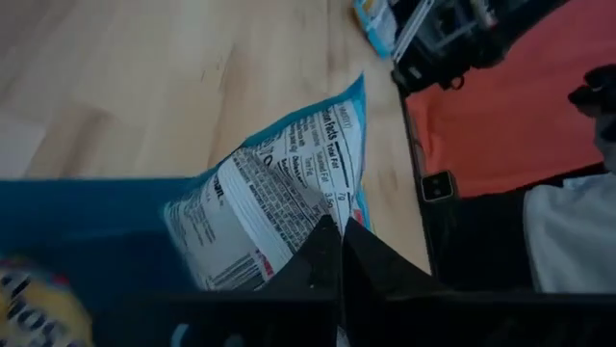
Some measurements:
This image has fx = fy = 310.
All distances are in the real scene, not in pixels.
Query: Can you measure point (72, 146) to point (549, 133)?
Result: 2.941 metres
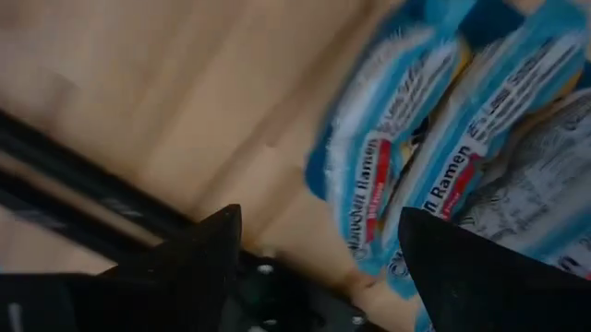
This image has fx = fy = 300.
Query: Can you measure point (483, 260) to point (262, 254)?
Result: 0.240 metres
